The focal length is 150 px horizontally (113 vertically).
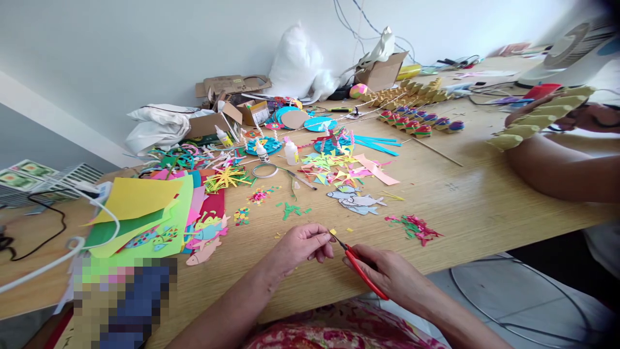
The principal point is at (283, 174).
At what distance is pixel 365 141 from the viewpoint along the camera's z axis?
0.556 meters

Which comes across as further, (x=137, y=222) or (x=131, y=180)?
(x=131, y=180)

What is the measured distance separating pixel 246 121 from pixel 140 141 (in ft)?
1.612

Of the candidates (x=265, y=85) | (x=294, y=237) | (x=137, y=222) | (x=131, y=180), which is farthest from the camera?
(x=265, y=85)

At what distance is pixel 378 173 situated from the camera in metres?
0.429

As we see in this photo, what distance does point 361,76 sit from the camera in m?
0.885

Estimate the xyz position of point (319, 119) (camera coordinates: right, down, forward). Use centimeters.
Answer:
(17.4, -35.1, 73.5)

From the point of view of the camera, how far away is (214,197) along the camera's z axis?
0.452m

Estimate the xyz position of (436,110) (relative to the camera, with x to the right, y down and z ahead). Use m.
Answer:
(0.670, -0.365, 0.662)

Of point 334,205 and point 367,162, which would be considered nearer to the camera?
point 334,205

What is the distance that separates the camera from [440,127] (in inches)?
21.44

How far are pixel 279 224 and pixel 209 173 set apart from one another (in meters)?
0.346

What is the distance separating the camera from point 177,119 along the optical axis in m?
0.535

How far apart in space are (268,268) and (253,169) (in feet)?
1.257

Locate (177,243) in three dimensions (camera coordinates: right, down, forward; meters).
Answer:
(-0.249, 0.216, 0.357)

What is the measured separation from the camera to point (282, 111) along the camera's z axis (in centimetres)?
75.5

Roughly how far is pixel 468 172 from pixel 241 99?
3.445 ft

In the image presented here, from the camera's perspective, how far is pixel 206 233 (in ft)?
1.195

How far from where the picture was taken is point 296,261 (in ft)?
0.686

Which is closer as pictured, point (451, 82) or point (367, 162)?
point (367, 162)

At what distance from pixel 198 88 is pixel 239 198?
89.6cm

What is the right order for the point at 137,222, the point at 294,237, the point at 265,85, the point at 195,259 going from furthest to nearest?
the point at 265,85 → the point at 137,222 → the point at 195,259 → the point at 294,237

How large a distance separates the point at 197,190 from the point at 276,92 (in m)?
0.828
